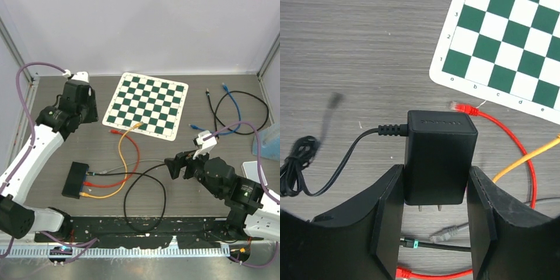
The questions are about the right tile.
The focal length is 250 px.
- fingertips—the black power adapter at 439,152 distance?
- 0.027 m.
